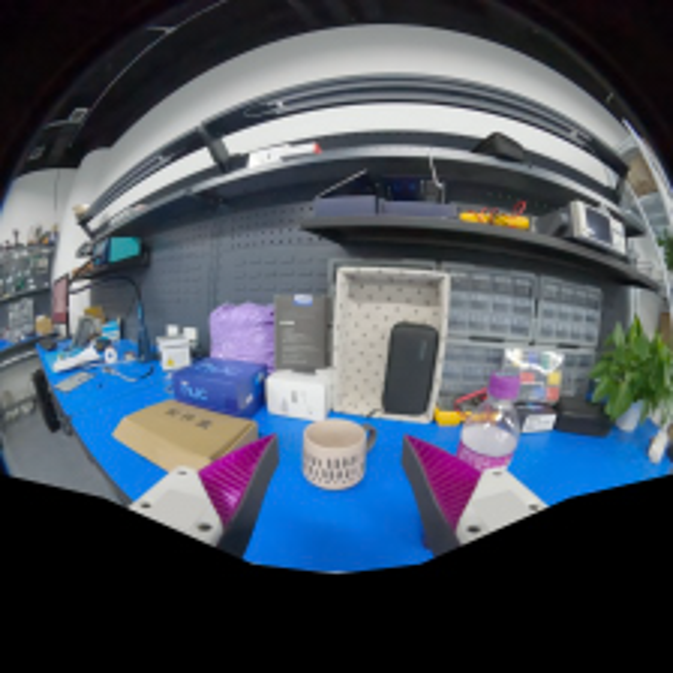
Out of the spot at pixel (238, 163) and the white cup near (334, 455), the one further from the camera is the spot at pixel (238, 163).
Looking through the camera, the spot at pixel (413, 377) is about 56.1 centimeters away.
Looking at the spot at pixel (488, 328) and the blue counter near (362, 527), what sits nearer the lens is the blue counter near (362, 527).
The distance from the camera to the spot at pixel (440, 169) minus the distance to the spot at pixel (316, 425) comes out to 18.4 centimeters.
The real-world distance between the blue counter near (362, 527) and the spot at pixel (440, 169) is approximately 82.3 centimeters.
Taking depth into account, the white cup near (334, 455) and the spot at pixel (413, 377) are 29.2 centimeters apart.
